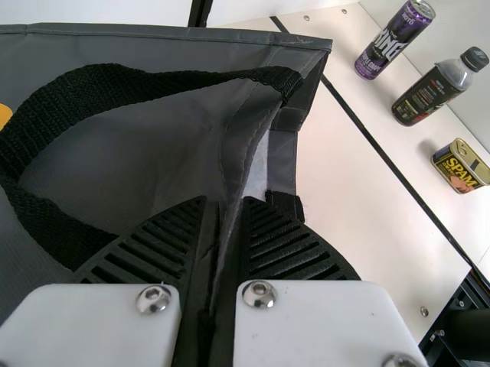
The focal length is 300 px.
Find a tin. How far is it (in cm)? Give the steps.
Pixel: (456, 160)
Endpoints: (444, 147), (479, 186)
Span in the image = √((479 − 444)² + (186 − 147)²) = 52 px
Physical span ≈ 9.2 cm
Depth = focal length × physical span ÷ span in the image = 300 × 9.2 ÷ 52 = 53.1 cm
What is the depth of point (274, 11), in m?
0.60
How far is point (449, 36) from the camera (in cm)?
64.2
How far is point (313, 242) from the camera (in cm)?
9.5
